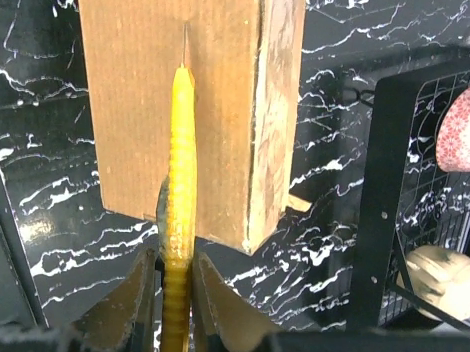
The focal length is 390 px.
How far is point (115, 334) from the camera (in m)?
0.070
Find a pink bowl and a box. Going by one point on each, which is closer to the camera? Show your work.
Pink bowl: at (466, 134), depth ≈ 48.3 cm
Box: at (241, 7), depth ≈ 13.8 cm
Comparison: 13.8 < 48.3
Answer: box
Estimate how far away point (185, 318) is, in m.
0.123
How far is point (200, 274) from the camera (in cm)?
11.1
